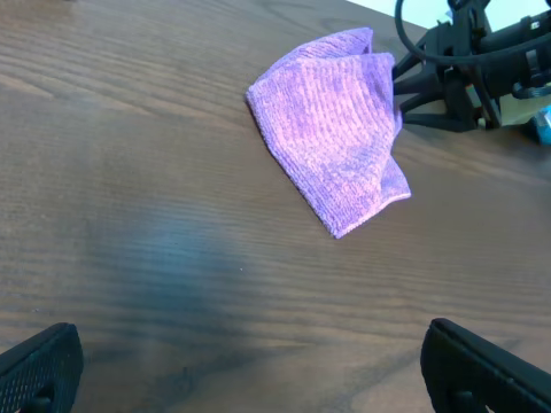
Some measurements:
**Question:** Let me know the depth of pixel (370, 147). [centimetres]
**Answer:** about 33.7 cm

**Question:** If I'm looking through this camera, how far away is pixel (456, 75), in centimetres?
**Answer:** about 34.3 cm

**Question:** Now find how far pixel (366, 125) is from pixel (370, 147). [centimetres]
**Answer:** about 2.2 cm

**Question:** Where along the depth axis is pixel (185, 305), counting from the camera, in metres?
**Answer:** about 0.217 m

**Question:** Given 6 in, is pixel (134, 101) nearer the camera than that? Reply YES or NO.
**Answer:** NO

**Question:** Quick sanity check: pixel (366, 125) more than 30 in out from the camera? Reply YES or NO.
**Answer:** NO

